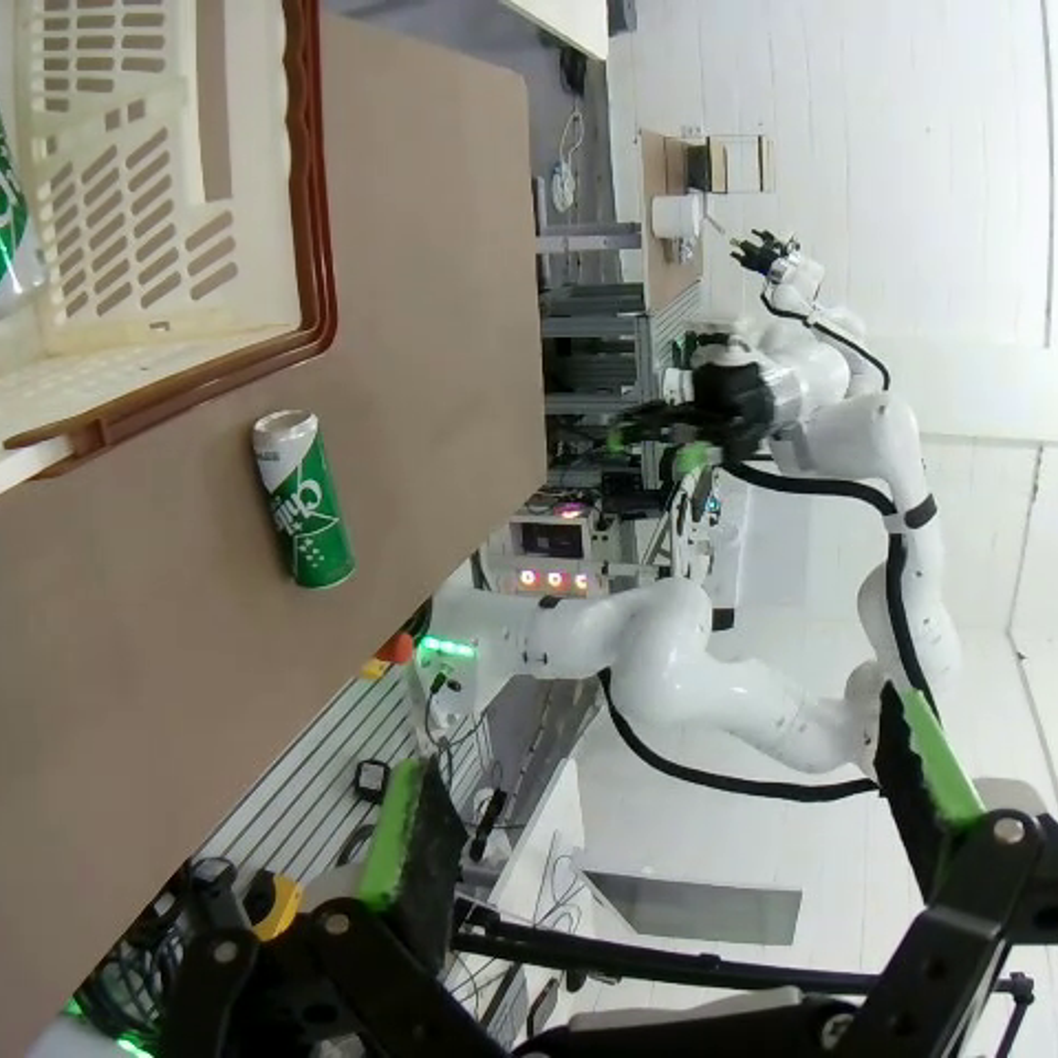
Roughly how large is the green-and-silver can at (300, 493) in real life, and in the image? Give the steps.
Actual size ≈ 13.8 cm
Opposite edges: (279, 413), (325, 586)
Apparent size = √((325 − 279)² + (586 − 413)²) = 179 px
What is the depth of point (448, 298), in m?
0.83
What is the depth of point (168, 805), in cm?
47.2
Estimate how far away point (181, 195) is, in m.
0.30
